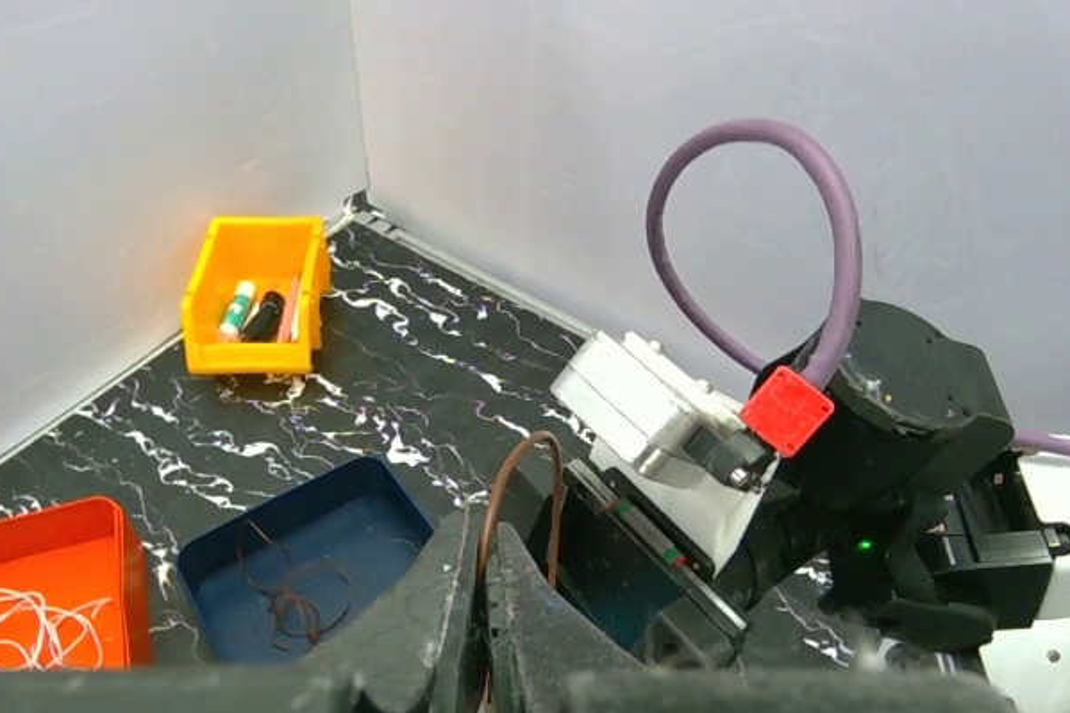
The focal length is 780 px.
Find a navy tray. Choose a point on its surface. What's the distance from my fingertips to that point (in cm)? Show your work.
Where the fingertips would meet: at (479, 528), depth: about 14.9 cm
Navy tray: at (367, 528), depth: about 67.2 cm
Ahead = object depth - fingertip depth = 67.2 - 14.9 = 52.3 cm
Right of the fingertips: about -10.6 cm
Down from the fingertips: about 6.2 cm
Distance = sqrt(ahead^2 + right^2 + down^2) = sqrt(52.3^2 + (-10.6)^2 + 6.2^2) = 53.7 cm
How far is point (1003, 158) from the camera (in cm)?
52.5
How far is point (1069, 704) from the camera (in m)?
0.406
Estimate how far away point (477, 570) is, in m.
0.110
